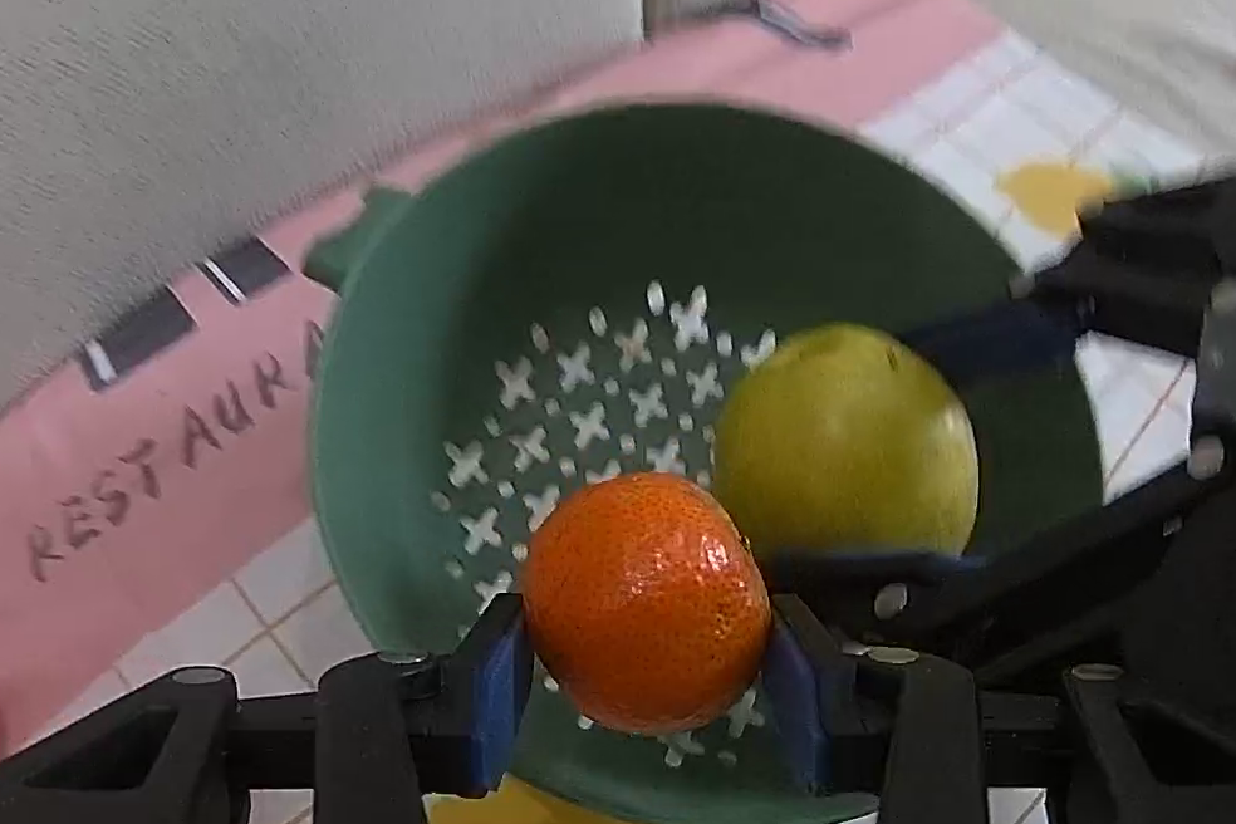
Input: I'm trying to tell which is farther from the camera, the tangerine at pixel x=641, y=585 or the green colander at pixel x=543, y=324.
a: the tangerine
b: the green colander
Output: b
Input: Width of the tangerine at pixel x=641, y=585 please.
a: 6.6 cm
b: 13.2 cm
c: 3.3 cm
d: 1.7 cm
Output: c
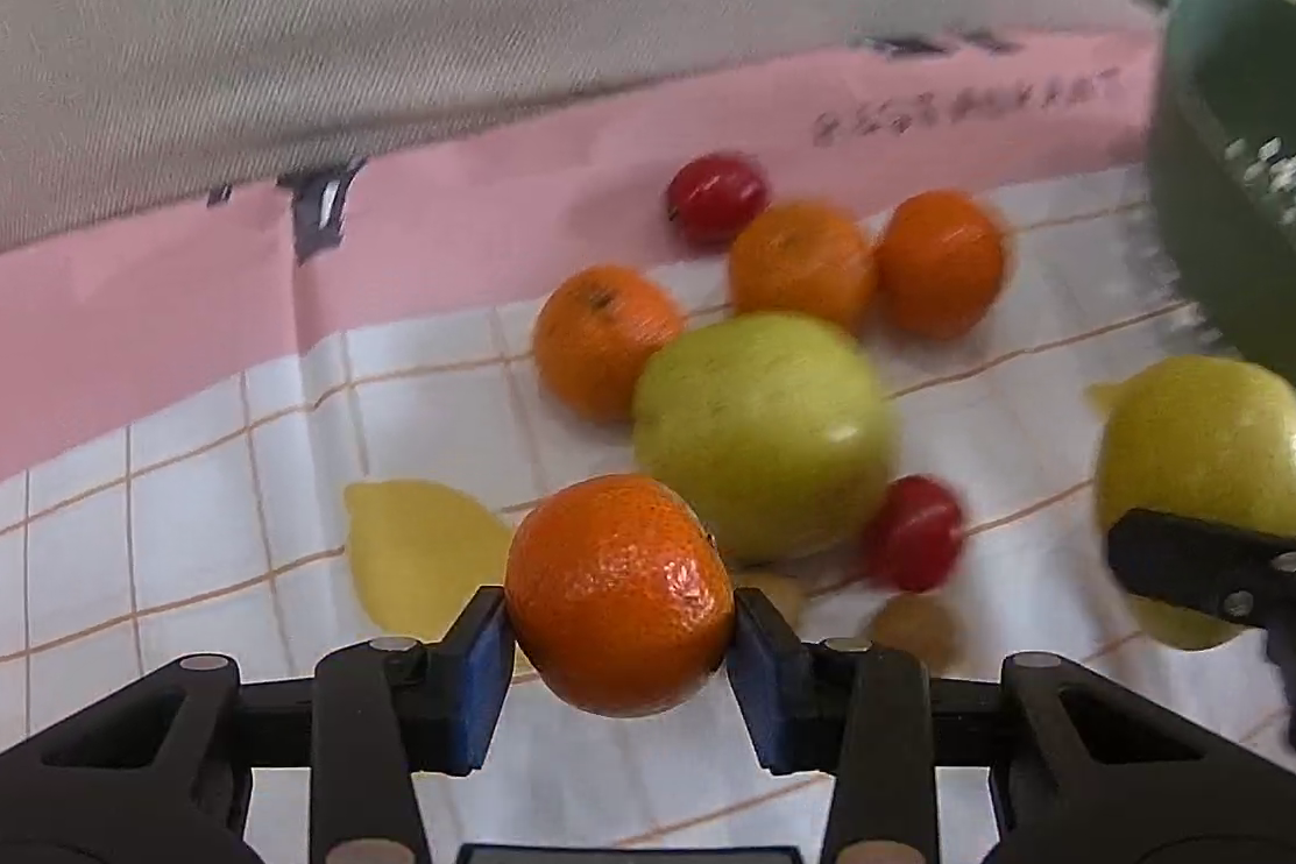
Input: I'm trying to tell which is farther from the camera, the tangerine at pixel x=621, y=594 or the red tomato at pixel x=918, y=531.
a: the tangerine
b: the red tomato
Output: b
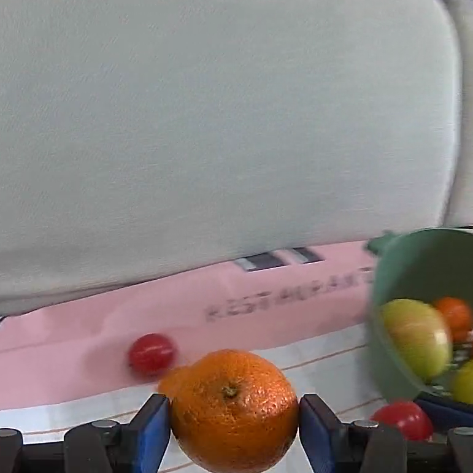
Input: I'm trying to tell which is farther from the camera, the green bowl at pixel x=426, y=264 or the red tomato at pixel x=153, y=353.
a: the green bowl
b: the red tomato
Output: a
